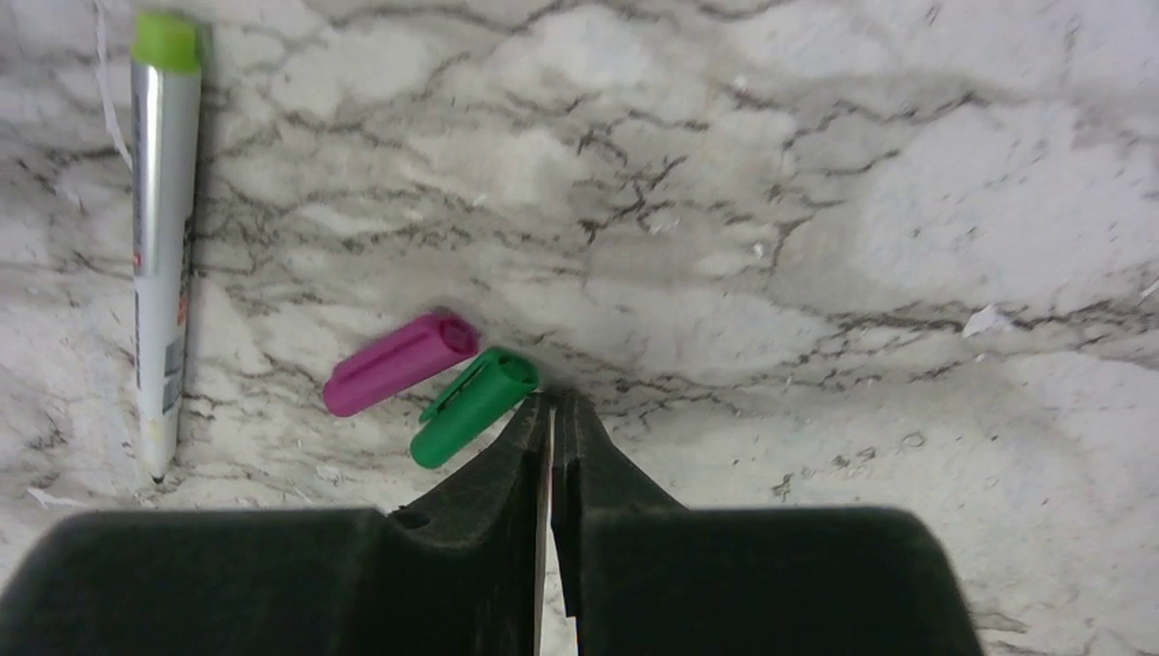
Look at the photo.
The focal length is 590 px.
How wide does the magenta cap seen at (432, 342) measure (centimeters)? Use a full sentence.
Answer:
The span of the magenta cap seen at (432, 342) from edge to edge is 1.3 cm.
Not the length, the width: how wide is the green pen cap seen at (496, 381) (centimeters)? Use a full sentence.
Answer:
The green pen cap seen at (496, 381) measures 1.4 cm across.
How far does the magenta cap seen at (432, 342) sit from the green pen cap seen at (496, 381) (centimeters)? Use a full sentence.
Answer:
Measured in 3D, the distance from the green pen cap seen at (496, 381) to the magenta cap seen at (432, 342) is 1.8 cm.
